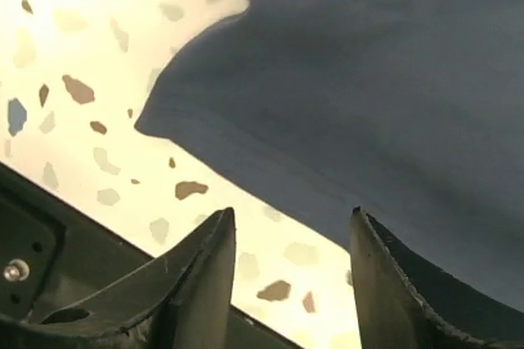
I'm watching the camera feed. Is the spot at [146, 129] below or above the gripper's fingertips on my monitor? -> Above.
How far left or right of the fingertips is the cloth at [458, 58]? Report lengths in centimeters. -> Right 7.7 cm.
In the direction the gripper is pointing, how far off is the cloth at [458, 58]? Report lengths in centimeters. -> 10.6 cm.
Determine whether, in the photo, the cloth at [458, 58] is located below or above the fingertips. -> Above.
